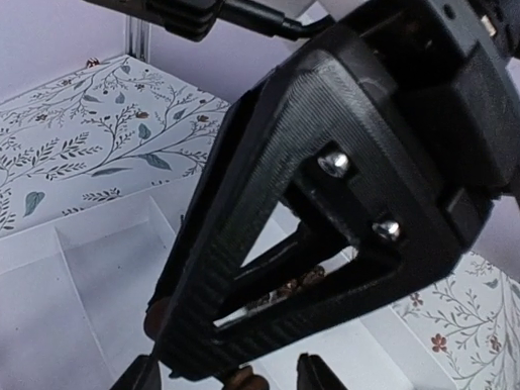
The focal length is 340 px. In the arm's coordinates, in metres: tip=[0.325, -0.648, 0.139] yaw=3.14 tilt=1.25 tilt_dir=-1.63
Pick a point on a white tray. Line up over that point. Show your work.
White tray: pixel (56, 293)
Where the gripper would land: (228, 370)
Gap right in the image ≈ -0.108 m
Gap up in the image ≈ 0.081 m
Image right, in the arm's axes = (cos(yaw), sin(yaw)) = (cos(3.14), sin(3.14)) = (-1.000, 0.002)
Image up, in the arm's axes = (-sin(yaw), cos(yaw)) = (-0.002, -1.000)
Move = gap right · image right + gap up · image up = -0.108 · (-1.000, 0.002) + 0.081 · (-0.002, -1.000) = (0.108, -0.081) m
Target = tip + move = (0.325, -0.648) + (0.108, -0.081) = (0.433, -0.729) m
Length of the move = √(0.108² + (-0.081)²) = 0.135 m
Lined up already (within 0.02 m)? 0.135 ≥ 0.02, so no
